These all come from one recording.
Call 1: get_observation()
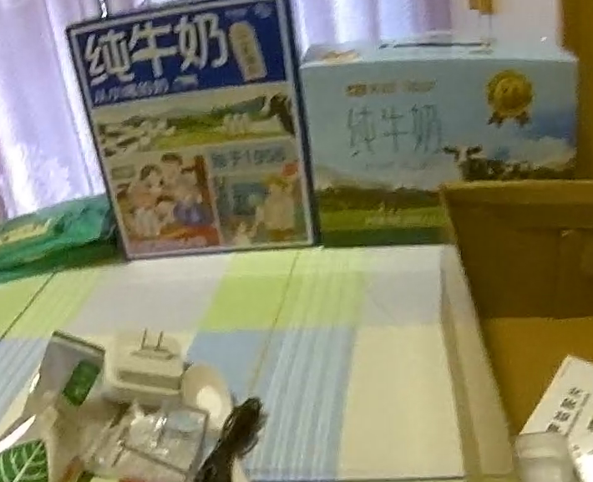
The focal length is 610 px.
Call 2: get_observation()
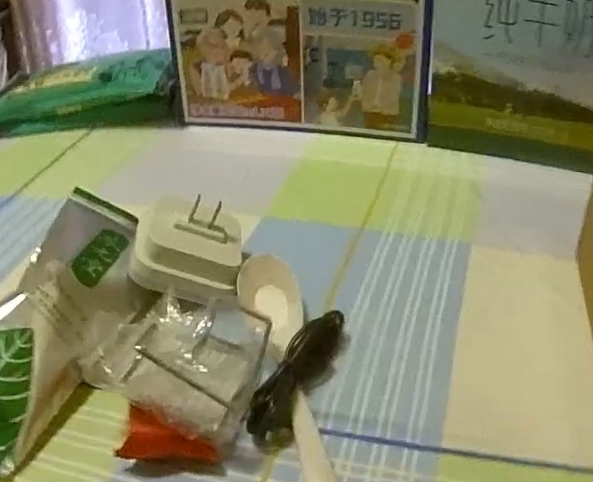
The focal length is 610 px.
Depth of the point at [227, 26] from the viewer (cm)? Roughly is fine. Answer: 52 centimetres
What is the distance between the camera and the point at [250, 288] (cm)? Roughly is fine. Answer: 35 centimetres
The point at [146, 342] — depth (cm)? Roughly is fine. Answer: 28 centimetres
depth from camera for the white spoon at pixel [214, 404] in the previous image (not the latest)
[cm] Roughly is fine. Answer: 46 centimetres
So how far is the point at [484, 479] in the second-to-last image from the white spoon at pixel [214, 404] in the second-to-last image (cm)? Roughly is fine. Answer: 23 centimetres
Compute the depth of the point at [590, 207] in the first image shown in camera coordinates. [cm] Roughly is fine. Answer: 47 centimetres
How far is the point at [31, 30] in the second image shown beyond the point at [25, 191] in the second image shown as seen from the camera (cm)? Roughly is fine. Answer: 100 centimetres
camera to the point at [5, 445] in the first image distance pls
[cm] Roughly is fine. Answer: 39 centimetres
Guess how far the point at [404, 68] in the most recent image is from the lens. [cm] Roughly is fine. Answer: 51 centimetres
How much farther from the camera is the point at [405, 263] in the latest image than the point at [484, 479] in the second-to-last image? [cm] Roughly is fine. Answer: 10 centimetres
